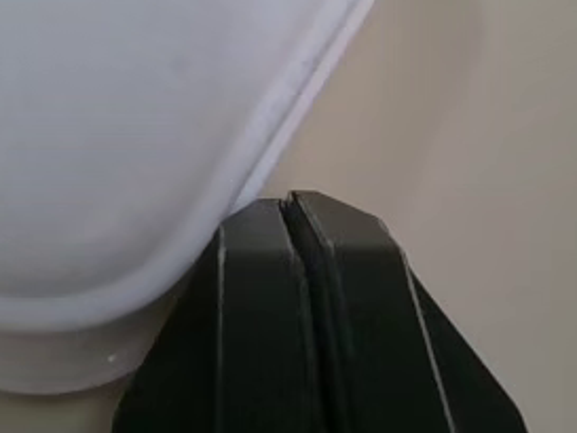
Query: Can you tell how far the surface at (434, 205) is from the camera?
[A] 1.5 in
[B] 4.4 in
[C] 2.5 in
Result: B
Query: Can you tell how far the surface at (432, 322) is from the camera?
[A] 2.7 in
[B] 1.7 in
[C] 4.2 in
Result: A
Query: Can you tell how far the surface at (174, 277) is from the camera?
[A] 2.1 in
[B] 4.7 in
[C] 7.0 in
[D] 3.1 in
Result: D
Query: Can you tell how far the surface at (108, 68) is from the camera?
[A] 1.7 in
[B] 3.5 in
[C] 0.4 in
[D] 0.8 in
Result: B
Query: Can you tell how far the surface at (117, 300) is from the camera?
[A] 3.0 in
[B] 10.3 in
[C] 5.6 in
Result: A
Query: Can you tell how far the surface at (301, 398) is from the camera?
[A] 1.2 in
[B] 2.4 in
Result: B
